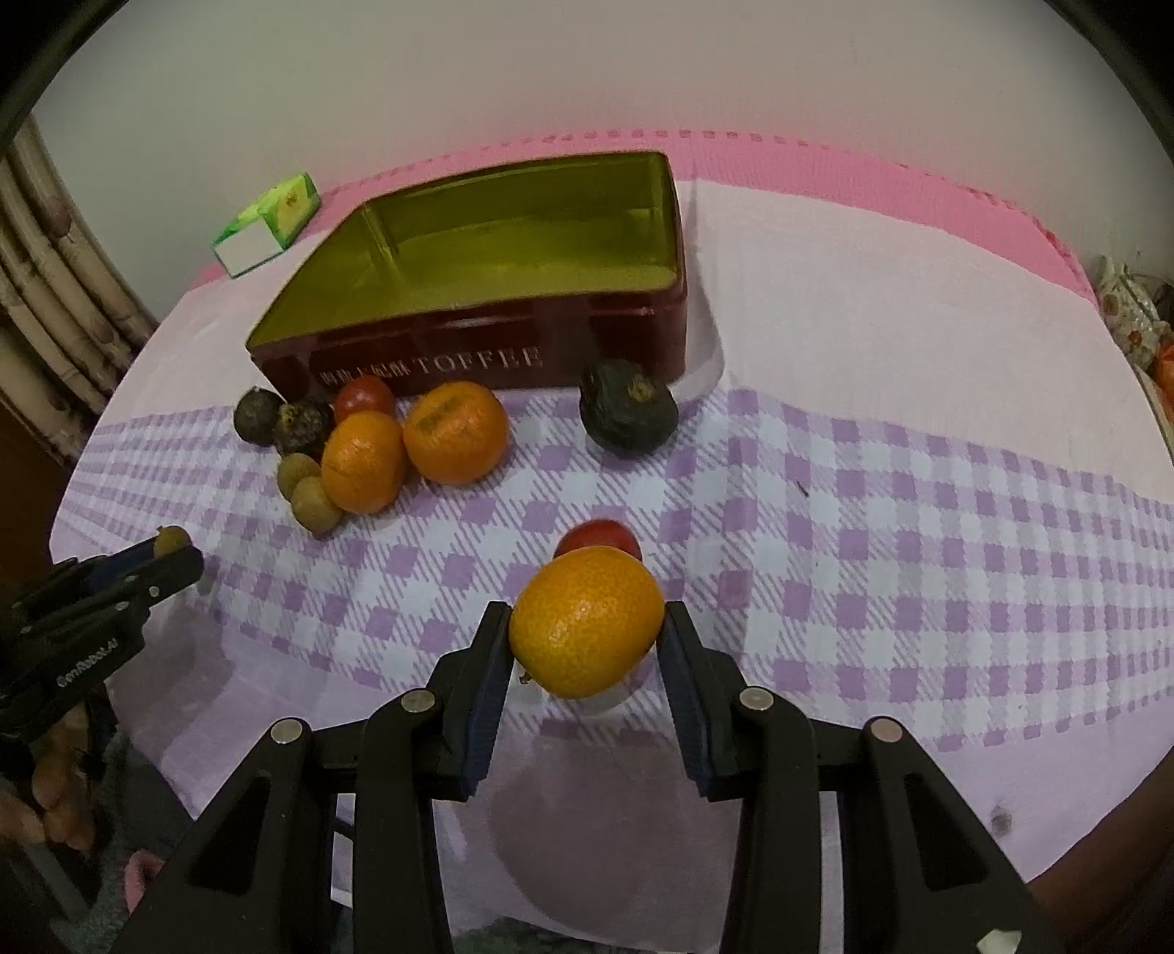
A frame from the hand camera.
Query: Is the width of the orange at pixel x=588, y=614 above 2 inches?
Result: no
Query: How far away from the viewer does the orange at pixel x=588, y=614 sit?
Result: approximately 9.9 centimeters
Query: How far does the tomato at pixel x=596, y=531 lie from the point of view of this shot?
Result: approximately 14.4 centimeters
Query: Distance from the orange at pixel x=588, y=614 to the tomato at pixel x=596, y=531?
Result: approximately 4.7 centimeters
